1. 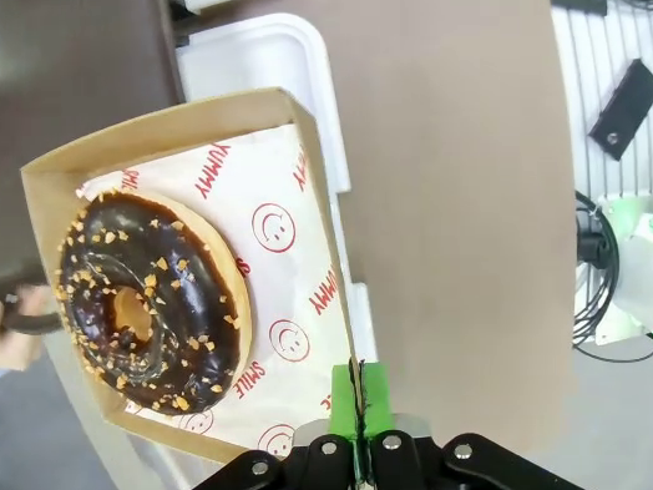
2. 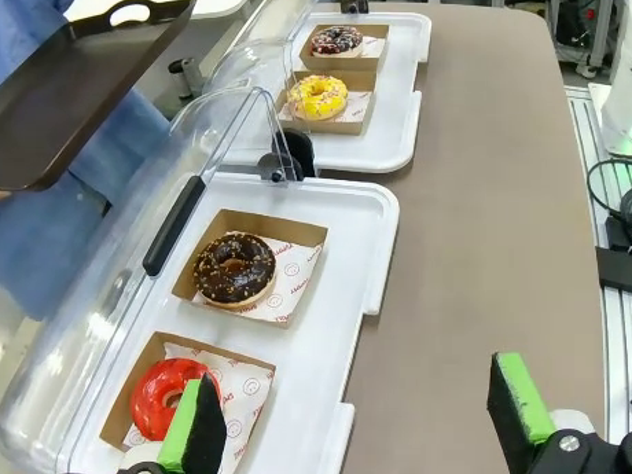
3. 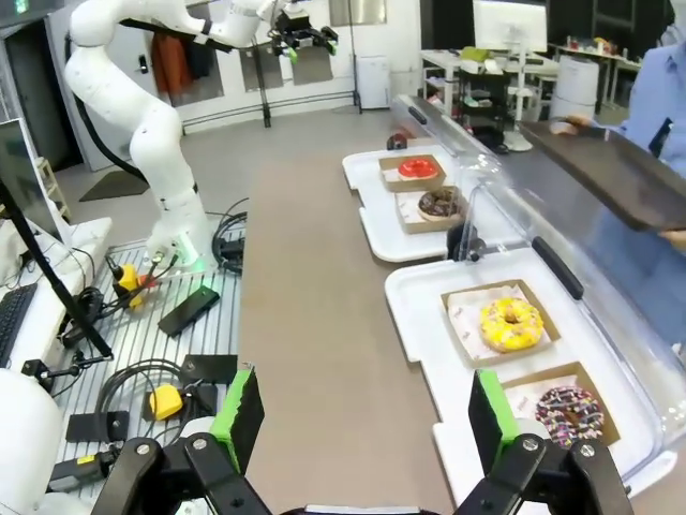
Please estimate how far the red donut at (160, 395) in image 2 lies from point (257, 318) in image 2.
0.134 m
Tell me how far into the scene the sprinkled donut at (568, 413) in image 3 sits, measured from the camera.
0.391 m
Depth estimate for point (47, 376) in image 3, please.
0.644 m
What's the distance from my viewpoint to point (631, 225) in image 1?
0.566 m
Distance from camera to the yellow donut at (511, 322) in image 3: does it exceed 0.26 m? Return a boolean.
true
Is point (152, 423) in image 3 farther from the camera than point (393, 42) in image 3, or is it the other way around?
point (393, 42) in image 3
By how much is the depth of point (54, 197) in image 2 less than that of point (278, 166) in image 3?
0.453 m
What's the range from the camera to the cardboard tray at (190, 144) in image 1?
0.153 m
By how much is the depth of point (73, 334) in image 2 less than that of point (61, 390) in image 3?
0.322 m
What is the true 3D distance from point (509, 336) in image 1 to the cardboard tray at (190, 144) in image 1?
0.458 m
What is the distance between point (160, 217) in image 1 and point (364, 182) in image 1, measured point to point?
0.338 m
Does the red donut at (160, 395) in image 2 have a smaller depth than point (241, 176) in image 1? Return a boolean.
false
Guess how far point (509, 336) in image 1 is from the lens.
0.499 m
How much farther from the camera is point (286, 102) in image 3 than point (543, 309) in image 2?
3.592 m
